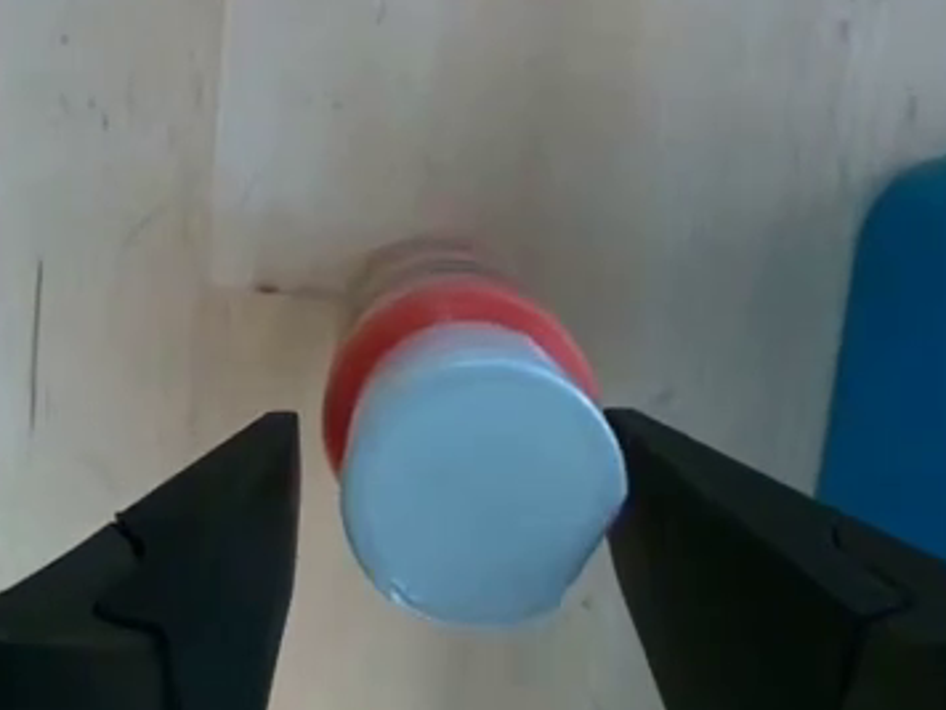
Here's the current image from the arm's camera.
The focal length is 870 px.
How wide is the white cap, for grasping purposes (centimeters)? Roughly is fine. Leave out the unit.
3
